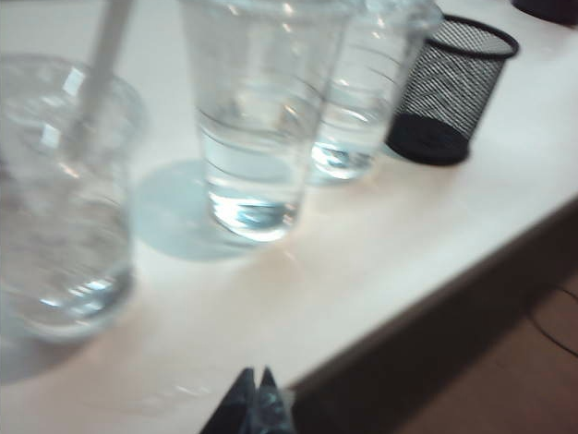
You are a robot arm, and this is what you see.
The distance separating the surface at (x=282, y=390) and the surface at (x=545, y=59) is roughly 64.7 centimetres.
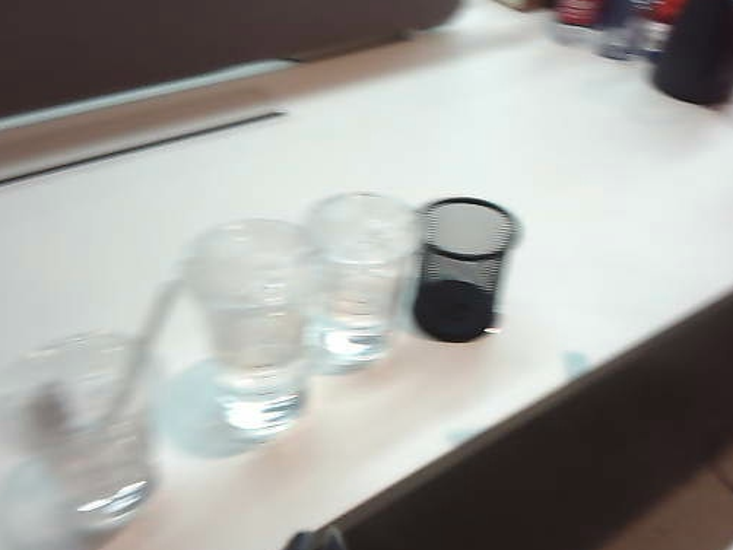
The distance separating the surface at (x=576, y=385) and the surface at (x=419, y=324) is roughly 14.7 centimetres.
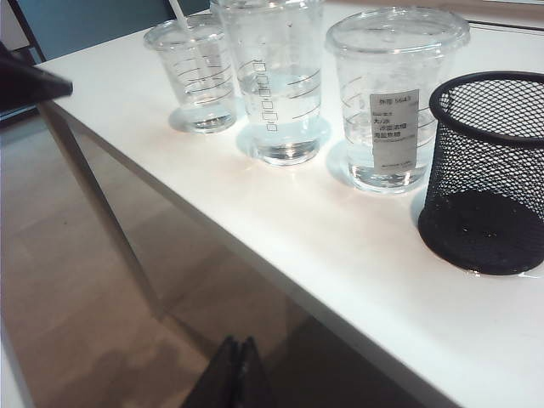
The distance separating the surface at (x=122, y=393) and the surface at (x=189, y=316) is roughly 25.7 centimetres.
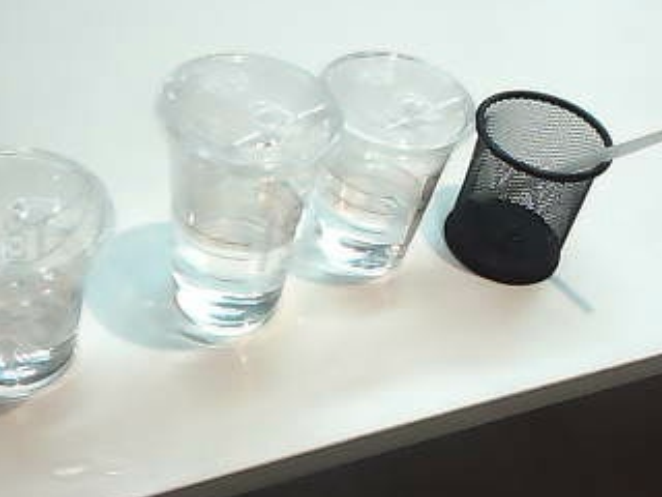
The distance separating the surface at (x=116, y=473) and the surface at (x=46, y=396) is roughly 6.1 centimetres.
